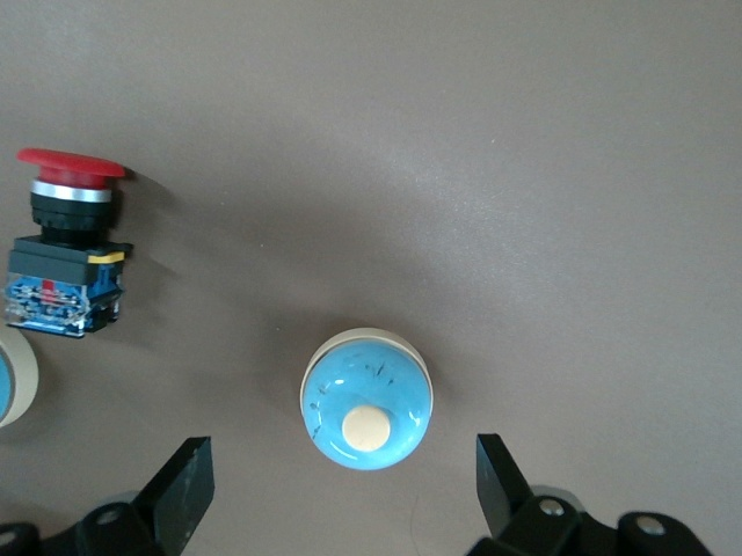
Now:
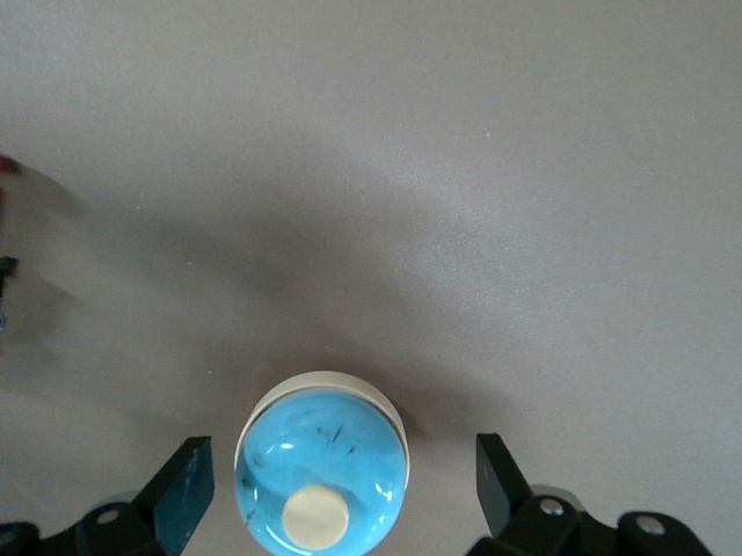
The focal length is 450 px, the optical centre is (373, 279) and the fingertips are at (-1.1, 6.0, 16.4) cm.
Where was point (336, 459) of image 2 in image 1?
[380, 388]
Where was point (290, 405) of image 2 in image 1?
[343, 351]
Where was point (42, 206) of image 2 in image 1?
[151, 204]
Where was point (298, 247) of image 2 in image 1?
[345, 231]
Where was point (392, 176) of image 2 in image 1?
[417, 175]
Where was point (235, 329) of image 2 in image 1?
[297, 296]
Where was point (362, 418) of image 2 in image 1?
[397, 360]
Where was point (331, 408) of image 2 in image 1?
[374, 352]
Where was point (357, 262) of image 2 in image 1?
[391, 242]
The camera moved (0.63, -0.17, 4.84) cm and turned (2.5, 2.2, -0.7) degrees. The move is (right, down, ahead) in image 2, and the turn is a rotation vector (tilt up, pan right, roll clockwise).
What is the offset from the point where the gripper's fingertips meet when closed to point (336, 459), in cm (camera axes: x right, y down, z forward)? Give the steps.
In image 1: (380, 388)
Lens distortion: small
Corrected for the turn = (380, 388) rotated by (-2.5, -2.2, 0.7) degrees = (361, 409)
Parallax in y = 409 − 459 = -50 px
Pixels from centre = 409 − 279 = 130 px
Depth = (focal length × move down − pixels from centre × move ahead) ÷ parallax = (450 × (-0.17) − 130 × 4.84) ÷ (-50) = (-76.5 − 629.2) ÷ (-50) = -705.7 ÷ (-50) = 14.1 cm
Right of the camera = (x − centre x) × depth ÷ focal length = (336 − 373) × 14.1 ÷ 450 = -1.2 cm
Down from the camera = (y − centre y) × depth ÷ focal length = (459 − 279) × 14.1 ÷ 450 = 5.6 cm
From the fingertips = (right, down, depth) − fingertips = (-1.2, 5.6, 14.1) − (-1.1, 6.0, 16.4) = (-0.1, -0.4, -2.3) cm
Is that point where the fingertips would close? yes
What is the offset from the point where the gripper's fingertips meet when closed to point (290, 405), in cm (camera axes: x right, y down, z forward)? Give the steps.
In image 1: (343, 351)
Lens distortion: small
Corrected for the turn = (343, 351) rotated by (-2.5, -2.2, 0.7) degrees = (324, 371)
Parallax in x = 324 − 290 = 34 px
Pixels from centre = 324 − 373 = -49 px
Depth = (focal length × move right − pixels from centre × move ahead) ÷ parallax = (450 × 0.63 − (-49) × 4.84) ÷ 34 = (283.5 − (-237.16)) ÷ 34 = 520.66 ÷ 34 = 15.3 cm
Right of the camera = (x − centre x) × depth ÷ focal length = (290 − 373) × 15.3 ÷ 450 = -2.8 cm
Down from the camera = (y − centre y) × depth ÷ focal length = (405 − 279) × 15.3 ÷ 450 = 4.3 cm
From the fingertips = (right, down, depth) − fingertips = (-2.8, 4.3, 15.3) − (-1.1, 6.0, 16.4) = (-1.7, -1.7, -1.1) cm
Is that point where the fingertips would close? maybe
